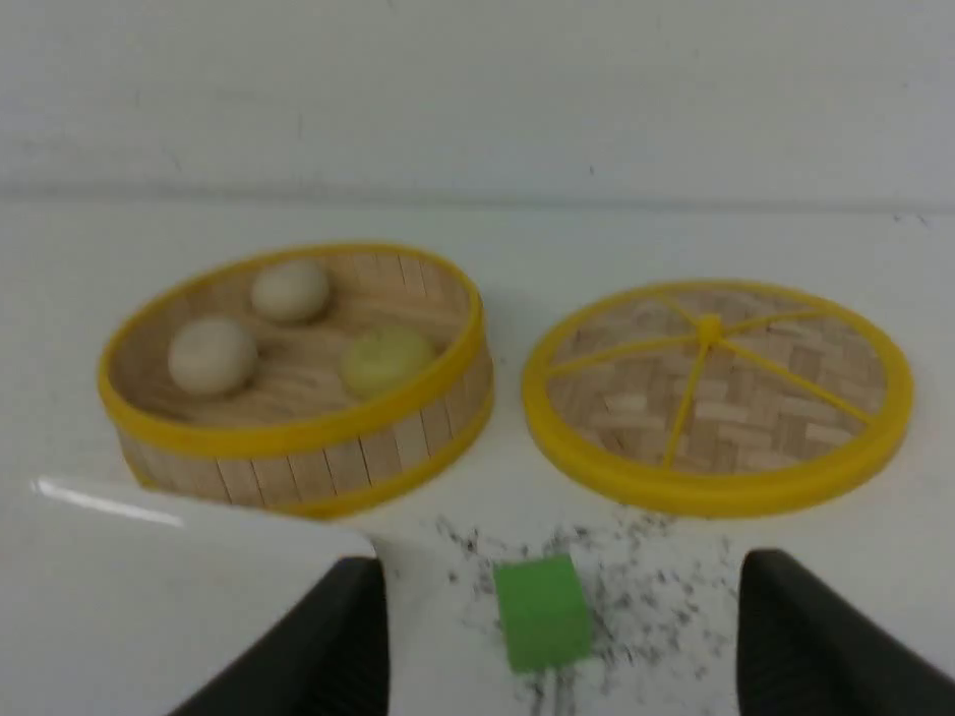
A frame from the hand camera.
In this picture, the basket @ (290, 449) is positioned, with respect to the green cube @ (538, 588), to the left.
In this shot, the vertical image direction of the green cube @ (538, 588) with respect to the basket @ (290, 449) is down.
